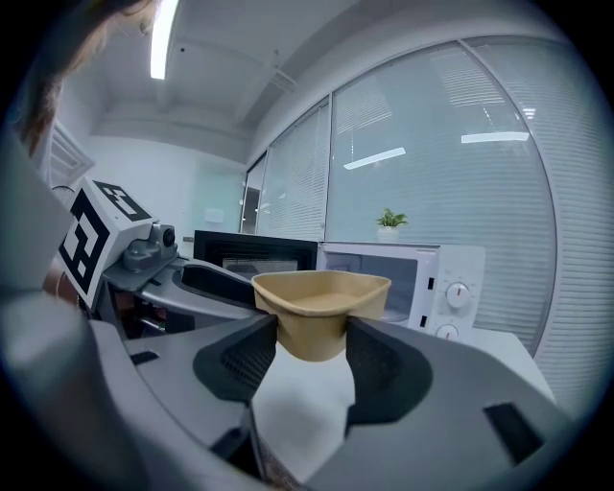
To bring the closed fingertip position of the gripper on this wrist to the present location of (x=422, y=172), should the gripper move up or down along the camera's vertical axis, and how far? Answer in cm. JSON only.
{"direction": "up", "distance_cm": 35.8}

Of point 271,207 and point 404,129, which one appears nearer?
point 404,129

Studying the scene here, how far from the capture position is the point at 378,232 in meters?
0.363

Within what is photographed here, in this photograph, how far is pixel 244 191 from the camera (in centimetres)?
236.3

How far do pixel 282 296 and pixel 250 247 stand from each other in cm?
22.5

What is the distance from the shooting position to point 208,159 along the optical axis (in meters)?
1.957

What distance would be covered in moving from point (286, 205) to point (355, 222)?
71.5 centimetres

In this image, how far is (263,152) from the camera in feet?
5.911

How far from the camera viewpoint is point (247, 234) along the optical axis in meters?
0.344

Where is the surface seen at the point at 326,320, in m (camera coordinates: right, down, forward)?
(0.013, 0.055, 0.099)

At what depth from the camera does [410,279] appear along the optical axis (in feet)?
1.550

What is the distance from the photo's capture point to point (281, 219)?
126.6 centimetres

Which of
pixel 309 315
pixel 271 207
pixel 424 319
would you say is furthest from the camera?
pixel 271 207

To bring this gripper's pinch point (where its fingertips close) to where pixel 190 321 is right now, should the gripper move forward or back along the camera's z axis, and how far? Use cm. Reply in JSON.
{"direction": "back", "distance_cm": 3.3}

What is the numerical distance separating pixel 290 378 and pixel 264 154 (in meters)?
2.340

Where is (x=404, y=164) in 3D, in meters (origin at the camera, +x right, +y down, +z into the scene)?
(0.422, -0.363, 0.526)

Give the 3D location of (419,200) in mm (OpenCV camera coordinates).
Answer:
(441, -180, 483)

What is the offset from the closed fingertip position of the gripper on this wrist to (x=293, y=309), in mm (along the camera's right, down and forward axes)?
(-5, -7, -6)

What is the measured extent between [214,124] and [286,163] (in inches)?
86.84

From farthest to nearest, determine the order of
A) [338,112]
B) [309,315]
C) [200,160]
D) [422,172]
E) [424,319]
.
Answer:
[200,160]
[338,112]
[422,172]
[424,319]
[309,315]

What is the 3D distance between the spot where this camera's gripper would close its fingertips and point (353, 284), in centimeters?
11.5

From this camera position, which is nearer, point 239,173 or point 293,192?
point 293,192

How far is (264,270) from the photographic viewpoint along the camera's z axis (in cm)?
38.4

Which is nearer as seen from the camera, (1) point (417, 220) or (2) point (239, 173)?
(1) point (417, 220)

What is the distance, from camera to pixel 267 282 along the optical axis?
159 mm

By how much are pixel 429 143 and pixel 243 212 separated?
254.3cm

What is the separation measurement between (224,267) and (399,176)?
0.737 meters
